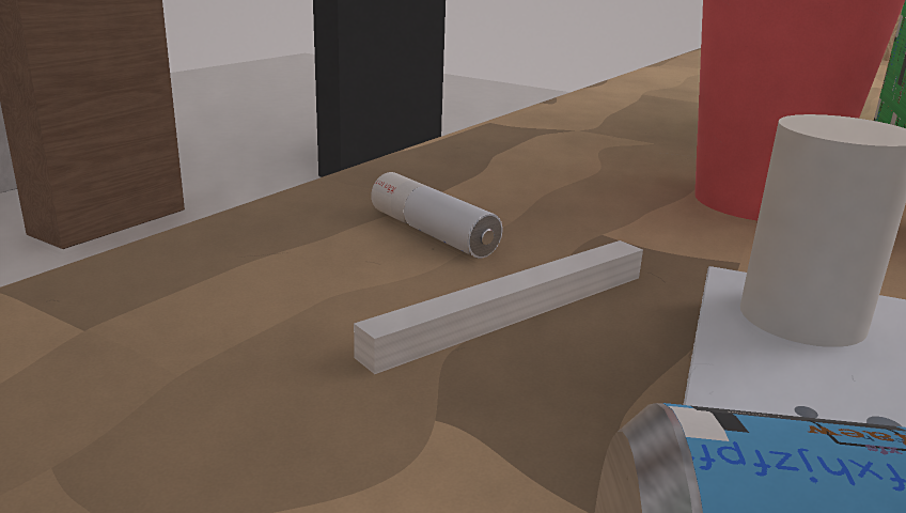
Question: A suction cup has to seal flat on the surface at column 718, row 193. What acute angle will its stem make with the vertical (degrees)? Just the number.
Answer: 83

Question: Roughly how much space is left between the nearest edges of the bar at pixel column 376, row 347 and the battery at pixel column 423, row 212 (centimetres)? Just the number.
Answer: 3.4

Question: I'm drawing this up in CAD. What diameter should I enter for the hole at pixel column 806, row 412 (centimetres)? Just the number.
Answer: 0.5

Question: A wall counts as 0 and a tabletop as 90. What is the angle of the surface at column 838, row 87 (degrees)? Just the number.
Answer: 7

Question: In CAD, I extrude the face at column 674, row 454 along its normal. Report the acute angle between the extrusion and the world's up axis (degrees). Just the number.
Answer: 45

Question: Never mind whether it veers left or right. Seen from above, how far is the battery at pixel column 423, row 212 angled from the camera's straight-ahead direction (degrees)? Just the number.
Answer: 41

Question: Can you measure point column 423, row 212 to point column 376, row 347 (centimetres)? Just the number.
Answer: 10.3

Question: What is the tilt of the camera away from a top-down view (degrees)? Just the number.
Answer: 67

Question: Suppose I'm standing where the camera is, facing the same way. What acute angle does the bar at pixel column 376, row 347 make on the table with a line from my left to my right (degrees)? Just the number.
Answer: 38

